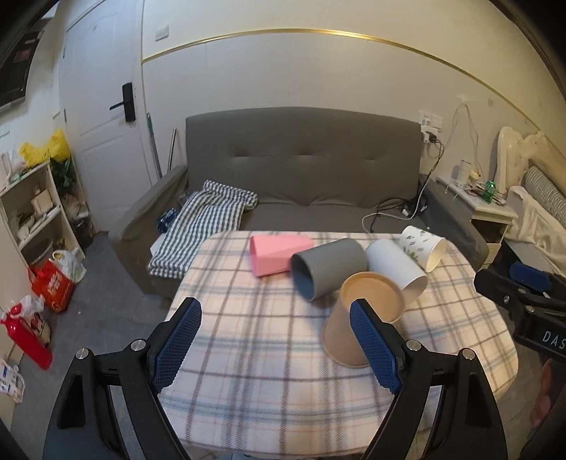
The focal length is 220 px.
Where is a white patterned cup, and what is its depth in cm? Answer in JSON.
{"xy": [423, 246], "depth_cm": 32.3}
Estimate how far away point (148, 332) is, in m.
0.773
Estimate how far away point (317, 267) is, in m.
0.275
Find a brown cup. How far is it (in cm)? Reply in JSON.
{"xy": [378, 289], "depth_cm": 21.7}
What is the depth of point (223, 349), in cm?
24.4
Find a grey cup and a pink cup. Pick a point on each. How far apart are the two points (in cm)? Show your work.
Grey cup: pixel (319, 270), depth ≈ 27.3 cm
Pink cup: pixel (270, 251), depth ≈ 31.8 cm
Difference across the image ≈ 6.8 cm
Depth difference = 31.8 − 27.3 = 4.5 cm
Distance = √(difference across the image² + depth difference²) = √(6.8² + 4.5²) = 8.2 cm
